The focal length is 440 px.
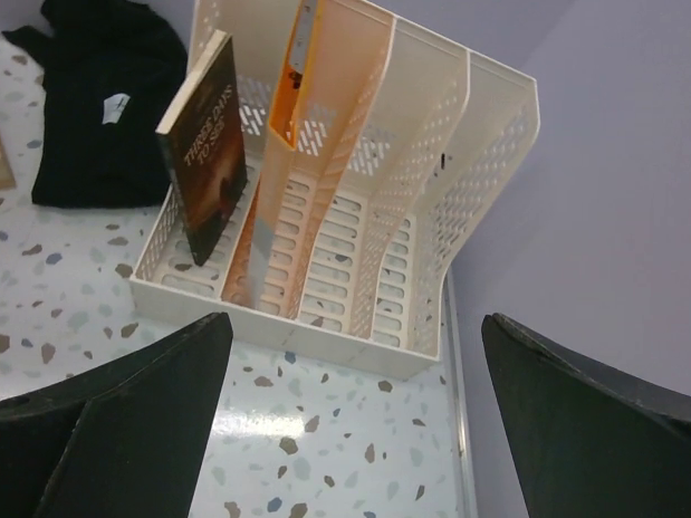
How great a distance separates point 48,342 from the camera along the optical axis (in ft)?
1.451

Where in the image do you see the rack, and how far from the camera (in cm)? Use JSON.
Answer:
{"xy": [483, 161], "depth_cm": 52.1}

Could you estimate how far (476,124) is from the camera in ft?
1.651

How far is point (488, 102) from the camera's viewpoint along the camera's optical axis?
47.6 centimetres

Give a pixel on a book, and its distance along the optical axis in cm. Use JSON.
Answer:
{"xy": [210, 150], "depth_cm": 44.3}

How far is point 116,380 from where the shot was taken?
0.087m

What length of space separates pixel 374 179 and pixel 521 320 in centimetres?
26.8

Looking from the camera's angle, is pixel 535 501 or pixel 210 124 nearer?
pixel 535 501

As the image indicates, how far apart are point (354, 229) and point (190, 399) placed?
524 mm

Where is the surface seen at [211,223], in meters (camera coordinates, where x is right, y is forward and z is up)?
(-0.152, 0.505, 0.040)

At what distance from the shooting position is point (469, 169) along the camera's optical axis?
55.1 centimetres

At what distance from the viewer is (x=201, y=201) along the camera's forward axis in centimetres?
45.9

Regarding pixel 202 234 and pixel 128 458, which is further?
pixel 202 234

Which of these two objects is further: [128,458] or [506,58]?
[506,58]

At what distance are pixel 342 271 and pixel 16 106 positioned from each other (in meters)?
0.450

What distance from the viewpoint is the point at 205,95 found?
40.5 cm

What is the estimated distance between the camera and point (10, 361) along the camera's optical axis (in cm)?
42.4

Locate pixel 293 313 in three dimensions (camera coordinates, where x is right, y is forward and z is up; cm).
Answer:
(-6.0, 50.3, -6.2)

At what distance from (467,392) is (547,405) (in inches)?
20.93
